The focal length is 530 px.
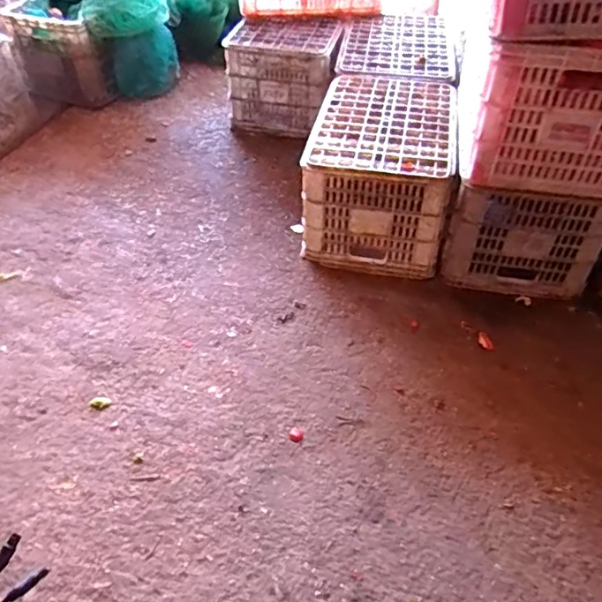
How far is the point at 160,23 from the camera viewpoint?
1826 mm

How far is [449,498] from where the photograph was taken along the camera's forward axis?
0.95 metres

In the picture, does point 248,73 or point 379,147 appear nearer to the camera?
point 379,147

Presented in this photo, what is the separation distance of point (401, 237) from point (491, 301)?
10.65 inches

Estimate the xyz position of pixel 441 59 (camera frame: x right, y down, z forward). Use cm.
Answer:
(42.0, -72.0, 158.5)

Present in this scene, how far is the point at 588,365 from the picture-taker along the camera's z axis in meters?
1.15

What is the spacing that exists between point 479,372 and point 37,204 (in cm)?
125.5

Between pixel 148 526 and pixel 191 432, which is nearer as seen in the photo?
pixel 148 526

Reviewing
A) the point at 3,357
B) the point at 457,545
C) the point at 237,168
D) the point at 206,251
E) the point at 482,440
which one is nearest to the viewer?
the point at 457,545

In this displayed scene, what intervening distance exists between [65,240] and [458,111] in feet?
3.49

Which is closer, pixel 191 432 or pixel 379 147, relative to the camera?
pixel 191 432

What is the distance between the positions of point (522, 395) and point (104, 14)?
171.0cm

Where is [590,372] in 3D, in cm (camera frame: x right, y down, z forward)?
(62.2, 15.3, 114.2)

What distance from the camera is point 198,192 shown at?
158.2 cm

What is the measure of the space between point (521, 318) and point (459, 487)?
0.46 m

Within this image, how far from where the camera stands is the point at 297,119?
5.681ft

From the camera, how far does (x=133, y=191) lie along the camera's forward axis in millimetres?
1576

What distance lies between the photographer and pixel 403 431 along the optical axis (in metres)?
1.03

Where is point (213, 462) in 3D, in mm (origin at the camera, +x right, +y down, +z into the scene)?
(-163, 299, 987)

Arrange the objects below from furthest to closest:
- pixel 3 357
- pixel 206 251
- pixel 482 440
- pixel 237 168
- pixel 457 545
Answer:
pixel 237 168 > pixel 206 251 > pixel 3 357 > pixel 482 440 > pixel 457 545

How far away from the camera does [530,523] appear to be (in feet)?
3.00

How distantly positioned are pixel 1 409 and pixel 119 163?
89.0 cm

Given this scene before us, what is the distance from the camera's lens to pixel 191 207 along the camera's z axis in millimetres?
1529
